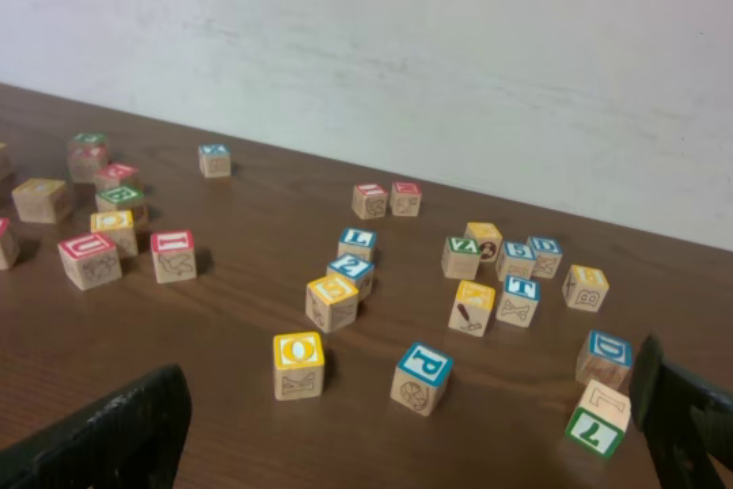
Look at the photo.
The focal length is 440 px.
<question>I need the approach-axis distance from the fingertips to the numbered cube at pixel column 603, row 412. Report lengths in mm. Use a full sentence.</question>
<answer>The numbered cube at pixel column 603, row 412 lies ahead of the gripper tips, along the gripper axis, by 139mm.</answer>
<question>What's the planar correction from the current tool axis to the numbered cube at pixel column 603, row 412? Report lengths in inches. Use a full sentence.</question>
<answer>To line the gripper up with the numbered cube at pixel column 603, row 412 in its own frame, it should move 4.9in right and 5.7in down.</answer>
